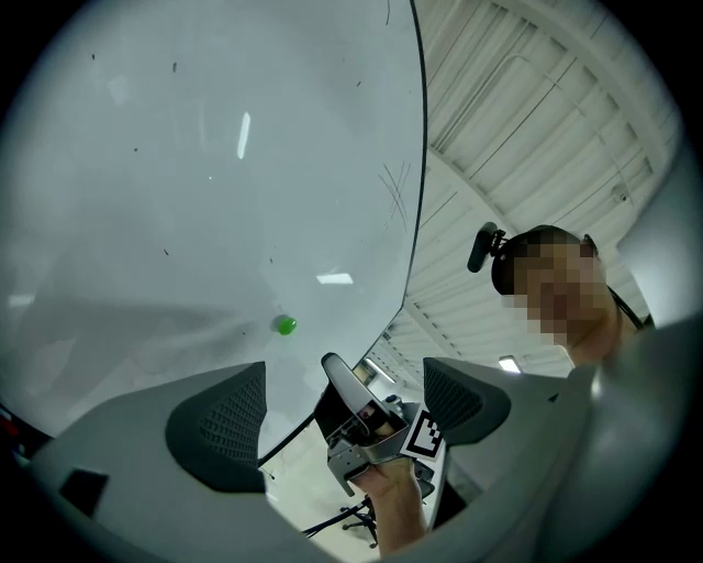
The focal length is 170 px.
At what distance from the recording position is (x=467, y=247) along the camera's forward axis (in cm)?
156.6

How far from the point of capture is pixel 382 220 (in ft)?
1.04

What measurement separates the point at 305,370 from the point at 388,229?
36.6 cm

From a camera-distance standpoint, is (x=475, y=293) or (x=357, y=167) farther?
(x=475, y=293)

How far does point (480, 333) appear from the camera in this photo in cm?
204.0

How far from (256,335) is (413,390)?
5.73m

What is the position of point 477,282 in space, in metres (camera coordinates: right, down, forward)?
(1.512, 0.009, 1.697)

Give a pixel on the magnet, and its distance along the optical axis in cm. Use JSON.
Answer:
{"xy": [287, 324], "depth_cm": 22.5}

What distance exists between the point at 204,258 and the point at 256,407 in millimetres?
128

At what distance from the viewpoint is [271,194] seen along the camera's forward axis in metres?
0.14

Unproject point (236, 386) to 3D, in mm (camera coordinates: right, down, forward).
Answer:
(-63, 58, 72)

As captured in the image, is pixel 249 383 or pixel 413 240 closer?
pixel 249 383

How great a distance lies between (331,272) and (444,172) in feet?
5.00

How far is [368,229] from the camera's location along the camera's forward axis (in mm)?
295

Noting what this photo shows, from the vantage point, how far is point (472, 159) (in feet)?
3.34

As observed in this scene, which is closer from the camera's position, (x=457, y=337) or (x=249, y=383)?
(x=249, y=383)

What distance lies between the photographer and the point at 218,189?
10.3 cm

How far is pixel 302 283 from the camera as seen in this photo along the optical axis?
0.749ft
